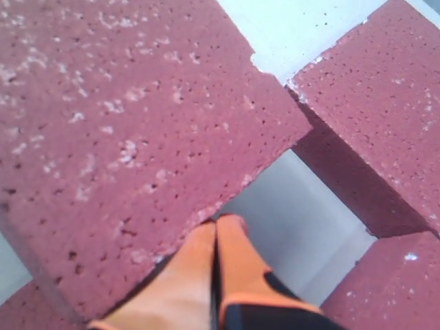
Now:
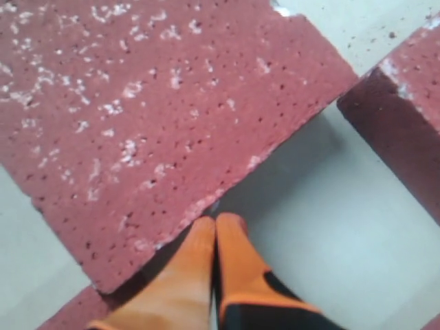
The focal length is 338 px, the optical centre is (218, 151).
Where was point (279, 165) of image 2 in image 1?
hidden
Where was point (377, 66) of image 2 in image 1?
[285, 85]
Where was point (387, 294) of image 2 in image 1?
[313, 254]
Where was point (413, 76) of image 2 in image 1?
[306, 90]
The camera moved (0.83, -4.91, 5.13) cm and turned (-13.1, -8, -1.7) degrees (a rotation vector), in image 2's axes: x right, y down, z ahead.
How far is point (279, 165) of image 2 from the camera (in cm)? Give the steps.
Same point in image 1: hidden, so can't triangulate
Depth ≈ 16.9 cm
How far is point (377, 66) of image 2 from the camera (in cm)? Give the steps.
Same point in image 1: (285, 85)
Lens distortion: small
Corrected for the turn = (285, 85) rotated by (13.1, 8, 1.7) degrees = (347, -2)
Shift in y = -2 − 66 = -68 px
Pixels from centre = -2 − 151 = -153 px
Depth = (focal length × move down − pixels from centre × move ahead) / shift = (338 × (-4.91) − (-153) × 5.13) / (-68) = (-1659.58 − (-784.89)) / (-68) = -874.69 / (-68) = 12.9 cm
